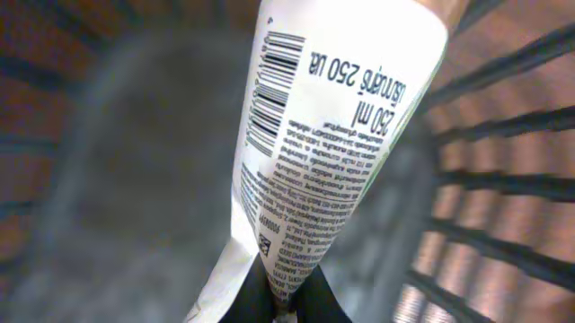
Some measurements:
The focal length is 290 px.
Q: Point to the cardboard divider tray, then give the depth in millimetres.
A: not found
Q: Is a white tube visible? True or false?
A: true
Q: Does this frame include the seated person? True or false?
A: false
